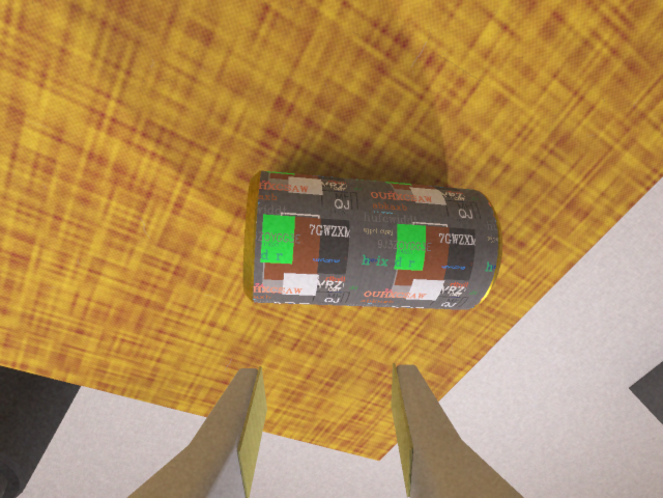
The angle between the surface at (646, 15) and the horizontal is 0 deg.
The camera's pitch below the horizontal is 59 deg.
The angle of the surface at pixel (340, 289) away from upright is 76 deg.
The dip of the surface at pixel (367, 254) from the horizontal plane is 21 deg.
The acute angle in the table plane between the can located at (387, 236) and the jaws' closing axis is 9 deg.
